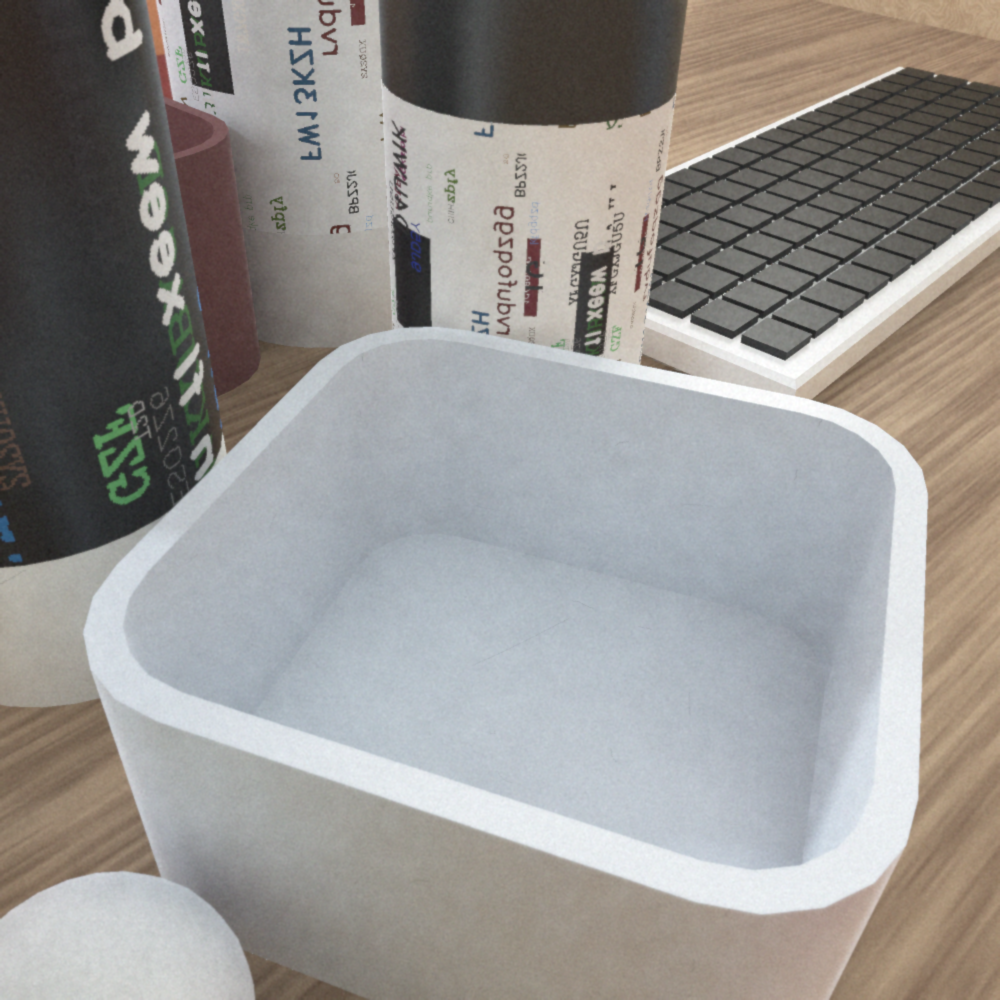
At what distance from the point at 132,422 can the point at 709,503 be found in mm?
122

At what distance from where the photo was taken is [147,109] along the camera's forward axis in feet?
0.55

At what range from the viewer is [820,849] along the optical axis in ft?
0.54

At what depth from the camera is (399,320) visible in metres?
0.24

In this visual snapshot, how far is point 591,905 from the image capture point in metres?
0.12

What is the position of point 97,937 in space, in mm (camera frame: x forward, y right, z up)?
(130, -53, -57)

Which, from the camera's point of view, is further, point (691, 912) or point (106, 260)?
point (106, 260)

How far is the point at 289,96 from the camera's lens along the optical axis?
0.926 ft

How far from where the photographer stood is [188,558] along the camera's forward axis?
0.17 metres

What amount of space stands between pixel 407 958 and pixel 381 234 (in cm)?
22.7

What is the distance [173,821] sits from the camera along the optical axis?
0.15 metres

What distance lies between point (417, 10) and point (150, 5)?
3149 mm

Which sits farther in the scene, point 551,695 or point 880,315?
point 880,315

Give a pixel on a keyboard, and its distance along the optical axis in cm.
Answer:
(824, 232), 37.8 cm

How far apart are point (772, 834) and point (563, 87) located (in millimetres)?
148

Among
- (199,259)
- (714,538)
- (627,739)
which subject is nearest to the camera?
(627,739)

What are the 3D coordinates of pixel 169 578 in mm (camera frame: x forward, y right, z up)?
(166, -55, -13)

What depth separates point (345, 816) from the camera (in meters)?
0.13
